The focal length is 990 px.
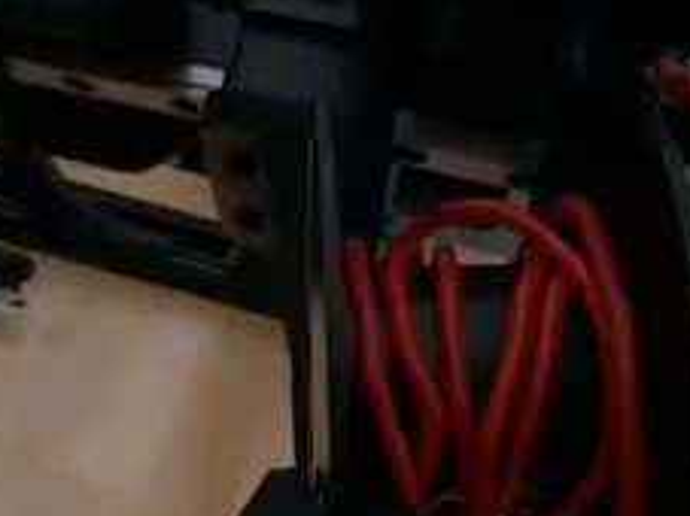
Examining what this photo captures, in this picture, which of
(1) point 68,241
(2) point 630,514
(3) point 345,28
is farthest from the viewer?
(1) point 68,241

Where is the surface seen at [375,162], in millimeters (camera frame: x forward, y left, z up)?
(162, -4, 15)

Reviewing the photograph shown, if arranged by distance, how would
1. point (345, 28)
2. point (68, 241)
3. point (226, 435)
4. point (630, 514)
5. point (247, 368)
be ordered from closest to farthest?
1. point (630, 514)
2. point (345, 28)
3. point (226, 435)
4. point (247, 368)
5. point (68, 241)

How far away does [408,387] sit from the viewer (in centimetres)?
11.6

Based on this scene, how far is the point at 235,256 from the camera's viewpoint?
61.4cm

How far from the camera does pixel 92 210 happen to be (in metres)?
0.62

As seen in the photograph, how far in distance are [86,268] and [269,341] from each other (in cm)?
12.5

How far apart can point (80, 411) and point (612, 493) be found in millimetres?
396

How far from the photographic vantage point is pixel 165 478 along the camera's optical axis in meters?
0.45

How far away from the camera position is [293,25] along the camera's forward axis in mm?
171

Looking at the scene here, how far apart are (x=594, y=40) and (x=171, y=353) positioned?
0.41 meters

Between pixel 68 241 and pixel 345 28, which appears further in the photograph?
pixel 68 241

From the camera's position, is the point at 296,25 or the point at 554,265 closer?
the point at 554,265

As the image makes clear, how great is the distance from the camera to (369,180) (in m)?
0.16

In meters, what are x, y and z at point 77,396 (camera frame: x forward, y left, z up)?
(0.488, 0.137, -0.070)

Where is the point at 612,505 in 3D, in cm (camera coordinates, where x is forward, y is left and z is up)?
(11.9, -3.2, -3.0)

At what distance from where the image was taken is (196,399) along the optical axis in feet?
1.68

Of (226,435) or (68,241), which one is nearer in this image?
(226,435)

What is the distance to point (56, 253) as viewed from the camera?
60.7cm

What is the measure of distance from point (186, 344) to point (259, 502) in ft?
1.55

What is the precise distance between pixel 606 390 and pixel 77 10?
3.91 inches

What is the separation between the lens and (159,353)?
541mm

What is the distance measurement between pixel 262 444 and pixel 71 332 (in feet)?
0.43
